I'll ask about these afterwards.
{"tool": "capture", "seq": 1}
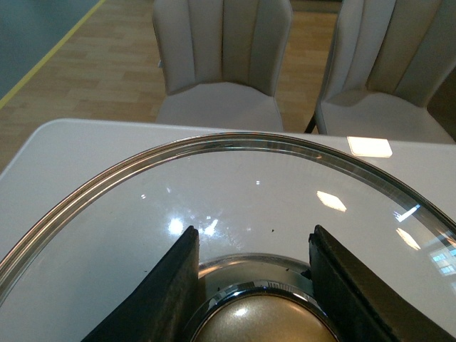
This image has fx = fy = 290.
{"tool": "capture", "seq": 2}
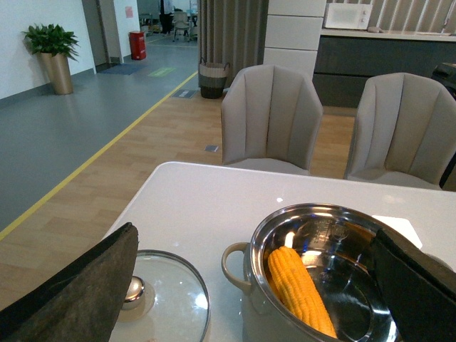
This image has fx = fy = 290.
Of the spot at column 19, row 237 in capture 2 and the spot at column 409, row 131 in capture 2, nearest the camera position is the spot at column 409, row 131 in capture 2.
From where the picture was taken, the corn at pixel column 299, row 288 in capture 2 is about 369mm away.
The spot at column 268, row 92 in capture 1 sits 1150mm from the camera.
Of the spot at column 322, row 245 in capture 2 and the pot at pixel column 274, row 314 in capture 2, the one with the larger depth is the spot at column 322, row 245 in capture 2.
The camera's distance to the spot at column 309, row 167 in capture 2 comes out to 1448mm.
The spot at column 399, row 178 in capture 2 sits 1413mm from the camera.
